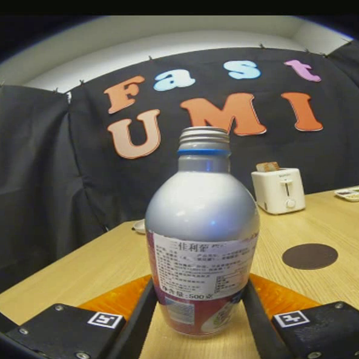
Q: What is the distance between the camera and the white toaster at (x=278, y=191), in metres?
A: 0.571m
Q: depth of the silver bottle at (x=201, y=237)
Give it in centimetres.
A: 9.1cm
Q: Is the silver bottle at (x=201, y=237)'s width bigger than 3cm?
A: yep
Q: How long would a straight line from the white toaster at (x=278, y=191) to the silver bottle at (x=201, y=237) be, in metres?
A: 0.551m
